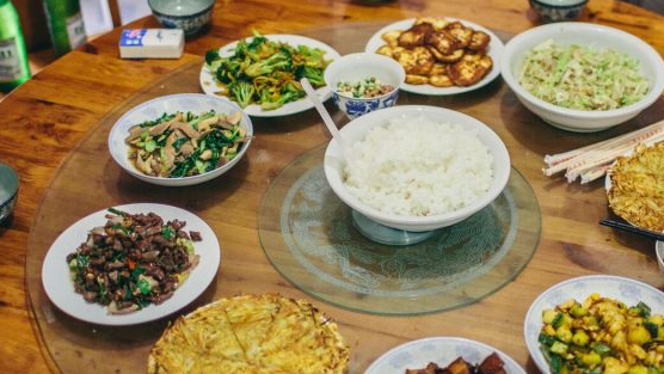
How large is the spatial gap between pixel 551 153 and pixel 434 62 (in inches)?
17.8

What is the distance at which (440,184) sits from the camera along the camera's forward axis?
2.08 meters

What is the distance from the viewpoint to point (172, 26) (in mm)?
2814

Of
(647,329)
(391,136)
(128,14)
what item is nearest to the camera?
(647,329)

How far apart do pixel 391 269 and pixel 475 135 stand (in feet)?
1.41

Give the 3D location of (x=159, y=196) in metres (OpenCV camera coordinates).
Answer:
(-0.42, 0.02, 2.30)

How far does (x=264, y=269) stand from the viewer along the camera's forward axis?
6.80ft

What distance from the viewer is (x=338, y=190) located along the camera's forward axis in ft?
6.73

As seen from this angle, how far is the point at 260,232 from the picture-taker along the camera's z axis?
217 cm

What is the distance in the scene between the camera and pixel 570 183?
225 centimetres

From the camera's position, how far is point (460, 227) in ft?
7.09

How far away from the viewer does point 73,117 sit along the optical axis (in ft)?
8.38

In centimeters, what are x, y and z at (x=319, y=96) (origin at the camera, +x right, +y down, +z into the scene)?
(-3, -24, 248)

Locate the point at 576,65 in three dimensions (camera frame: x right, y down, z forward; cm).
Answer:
(67, -34, 249)

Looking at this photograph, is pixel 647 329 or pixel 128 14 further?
pixel 128 14

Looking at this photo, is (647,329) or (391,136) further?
(391,136)

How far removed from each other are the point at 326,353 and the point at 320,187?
0.60 metres

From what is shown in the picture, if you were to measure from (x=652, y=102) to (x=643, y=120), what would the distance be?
4.3 inches

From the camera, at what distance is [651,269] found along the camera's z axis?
78.9 inches

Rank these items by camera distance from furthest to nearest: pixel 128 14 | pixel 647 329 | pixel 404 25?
1. pixel 128 14
2. pixel 404 25
3. pixel 647 329

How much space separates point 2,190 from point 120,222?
1.15 feet

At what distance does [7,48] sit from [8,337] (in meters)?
1.49

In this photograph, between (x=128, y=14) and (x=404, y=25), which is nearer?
(x=404, y=25)
